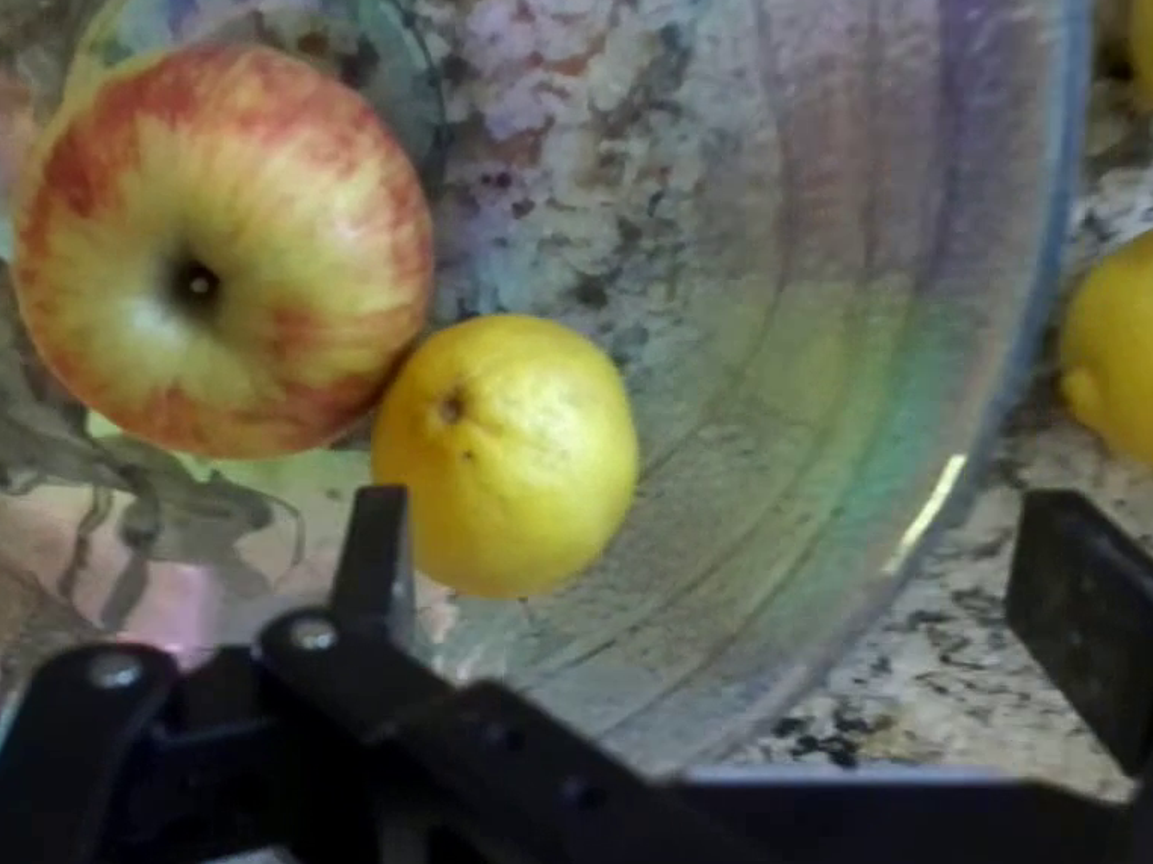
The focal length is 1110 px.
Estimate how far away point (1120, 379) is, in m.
0.238
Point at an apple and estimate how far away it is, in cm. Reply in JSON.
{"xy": [224, 265], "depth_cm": 20.1}
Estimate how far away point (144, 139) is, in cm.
19.4
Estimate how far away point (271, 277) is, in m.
0.200
